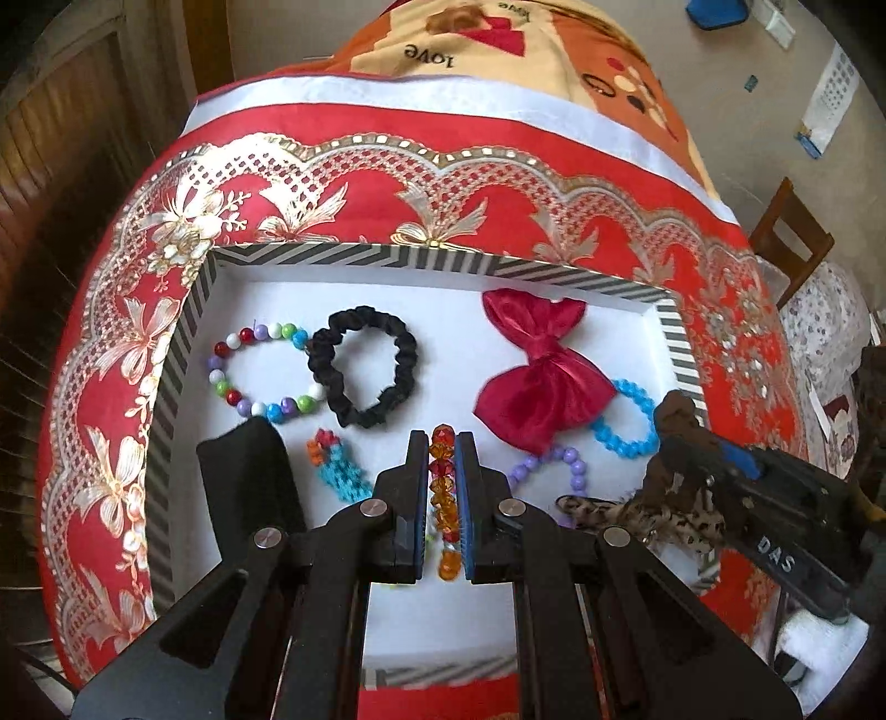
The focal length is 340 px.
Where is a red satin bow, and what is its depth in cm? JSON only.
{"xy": [555, 393], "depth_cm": 18.1}
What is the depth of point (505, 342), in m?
0.214
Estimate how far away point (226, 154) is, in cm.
21.4
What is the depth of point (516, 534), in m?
0.073
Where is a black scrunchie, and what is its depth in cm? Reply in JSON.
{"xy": [321, 348], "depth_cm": 17.5}
